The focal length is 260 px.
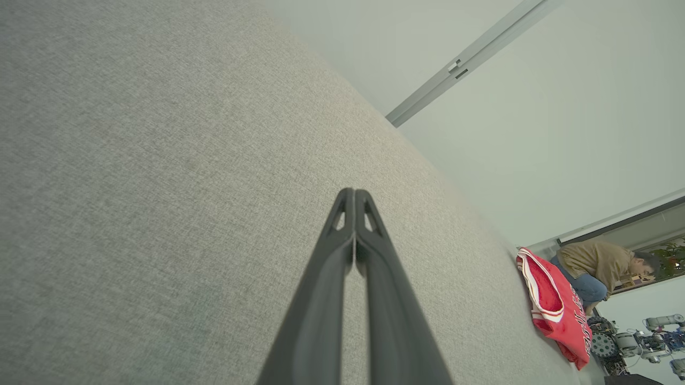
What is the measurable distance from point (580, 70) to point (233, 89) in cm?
86.0

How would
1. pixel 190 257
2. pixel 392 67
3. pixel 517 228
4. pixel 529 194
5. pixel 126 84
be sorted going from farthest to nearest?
pixel 517 228 → pixel 529 194 → pixel 392 67 → pixel 126 84 → pixel 190 257

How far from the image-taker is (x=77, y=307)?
114 mm

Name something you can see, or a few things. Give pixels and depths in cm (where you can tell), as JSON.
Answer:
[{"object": "person", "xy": [599, 268]}, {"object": "garment", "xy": [554, 310], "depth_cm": 46.5}]

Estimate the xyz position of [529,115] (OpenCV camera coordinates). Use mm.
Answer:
(552, -200, 746)

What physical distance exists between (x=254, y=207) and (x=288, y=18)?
0.603 metres

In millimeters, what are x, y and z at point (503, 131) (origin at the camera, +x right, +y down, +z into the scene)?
(497, -158, 786)

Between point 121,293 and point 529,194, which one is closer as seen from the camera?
point 121,293

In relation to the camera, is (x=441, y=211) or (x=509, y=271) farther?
(x=509, y=271)

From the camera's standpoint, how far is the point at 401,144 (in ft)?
1.453

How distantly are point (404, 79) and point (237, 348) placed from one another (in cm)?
70.8

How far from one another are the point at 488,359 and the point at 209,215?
1.135ft

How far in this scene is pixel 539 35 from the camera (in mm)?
609

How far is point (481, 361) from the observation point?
11.33 inches

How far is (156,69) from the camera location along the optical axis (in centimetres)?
19.7

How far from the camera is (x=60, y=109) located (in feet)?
0.467

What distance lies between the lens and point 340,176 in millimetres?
274

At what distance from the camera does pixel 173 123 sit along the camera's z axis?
184mm
